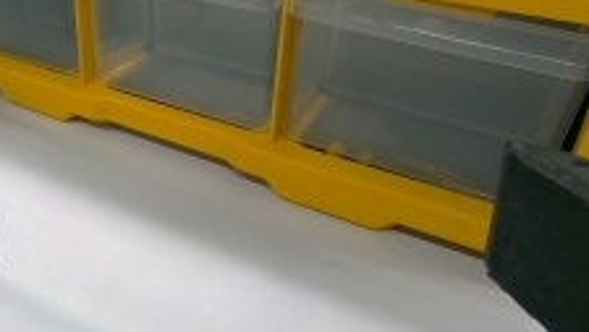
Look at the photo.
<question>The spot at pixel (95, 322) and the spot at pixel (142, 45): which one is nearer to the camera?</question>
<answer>spot at pixel (95, 322)</answer>
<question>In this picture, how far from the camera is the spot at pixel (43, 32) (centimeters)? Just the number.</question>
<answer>31.9</answer>
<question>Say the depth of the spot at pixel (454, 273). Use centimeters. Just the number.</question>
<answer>25.5</answer>
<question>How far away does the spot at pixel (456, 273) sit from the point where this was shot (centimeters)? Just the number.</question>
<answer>25.5</answer>
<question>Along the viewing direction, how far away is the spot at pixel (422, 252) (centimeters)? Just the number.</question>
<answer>26.4</answer>
